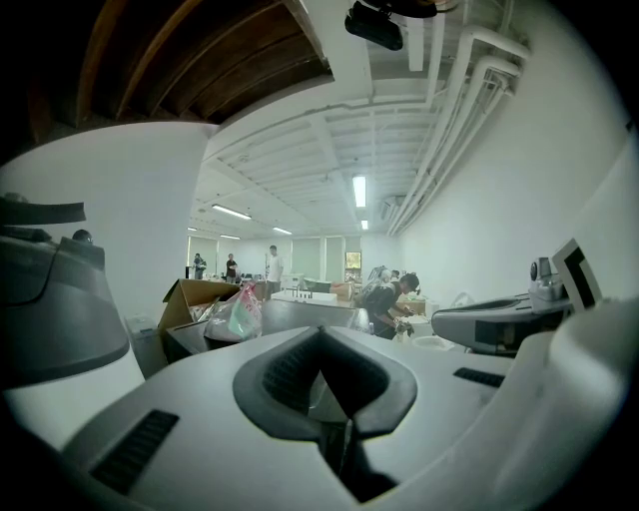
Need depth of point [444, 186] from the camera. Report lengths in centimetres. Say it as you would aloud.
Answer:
Two hundred one centimetres
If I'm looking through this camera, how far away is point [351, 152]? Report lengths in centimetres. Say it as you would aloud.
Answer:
One hundred ninety centimetres
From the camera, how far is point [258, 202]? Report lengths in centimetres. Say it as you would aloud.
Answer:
Three hundred forty-nine centimetres
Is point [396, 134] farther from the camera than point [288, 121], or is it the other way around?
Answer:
Point [396, 134]
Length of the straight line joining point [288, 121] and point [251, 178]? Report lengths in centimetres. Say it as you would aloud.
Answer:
One hundred seventy-three centimetres
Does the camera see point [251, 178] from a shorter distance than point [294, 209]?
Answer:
Yes
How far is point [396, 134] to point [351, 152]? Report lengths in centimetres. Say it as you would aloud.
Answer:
Sixty-six centimetres
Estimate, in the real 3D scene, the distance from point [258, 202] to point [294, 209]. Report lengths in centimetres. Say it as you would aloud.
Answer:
One hundred centimetres
